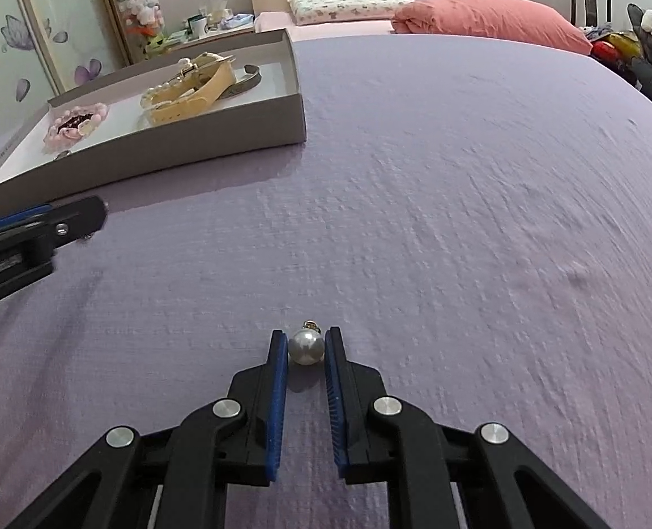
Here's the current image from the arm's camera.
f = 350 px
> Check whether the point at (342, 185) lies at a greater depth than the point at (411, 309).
yes
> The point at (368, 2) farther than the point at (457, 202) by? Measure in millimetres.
1216 mm
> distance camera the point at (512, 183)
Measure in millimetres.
182 mm
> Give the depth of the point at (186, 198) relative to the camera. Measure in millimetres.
193 mm
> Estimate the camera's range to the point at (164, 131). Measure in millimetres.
190 mm
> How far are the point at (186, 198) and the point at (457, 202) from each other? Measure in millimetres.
154 mm
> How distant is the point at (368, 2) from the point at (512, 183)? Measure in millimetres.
1756 mm
